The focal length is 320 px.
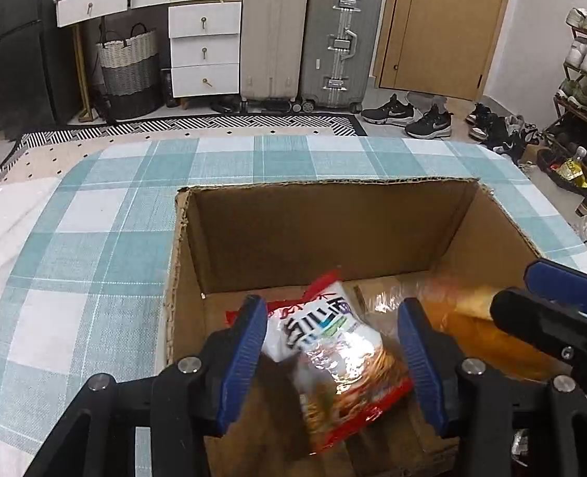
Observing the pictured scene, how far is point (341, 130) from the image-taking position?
1750 mm

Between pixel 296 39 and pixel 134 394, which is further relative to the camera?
pixel 296 39

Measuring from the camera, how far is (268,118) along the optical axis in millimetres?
1849

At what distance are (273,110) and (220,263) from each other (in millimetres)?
1813

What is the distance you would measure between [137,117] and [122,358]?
2.048 m

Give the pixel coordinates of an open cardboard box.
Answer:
(336,228)

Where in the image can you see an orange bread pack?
[477, 327]

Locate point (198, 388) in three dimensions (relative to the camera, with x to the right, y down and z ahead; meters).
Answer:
(-0.026, 0.039, 0.075)

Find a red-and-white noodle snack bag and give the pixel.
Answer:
[342,358]

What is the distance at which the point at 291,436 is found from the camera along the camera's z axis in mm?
221

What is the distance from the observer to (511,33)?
7.111 ft

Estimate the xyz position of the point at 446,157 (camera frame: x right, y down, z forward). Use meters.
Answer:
(0.301, -0.160, 0.570)

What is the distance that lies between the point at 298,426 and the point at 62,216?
1.384 feet

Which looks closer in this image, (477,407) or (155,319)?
(477,407)

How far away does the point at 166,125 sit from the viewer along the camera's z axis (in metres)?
1.768

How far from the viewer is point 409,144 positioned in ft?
1.940

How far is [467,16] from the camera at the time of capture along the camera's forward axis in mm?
2110

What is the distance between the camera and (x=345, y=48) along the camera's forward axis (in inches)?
65.07

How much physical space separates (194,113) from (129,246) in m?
1.799

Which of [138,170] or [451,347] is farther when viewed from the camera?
[138,170]
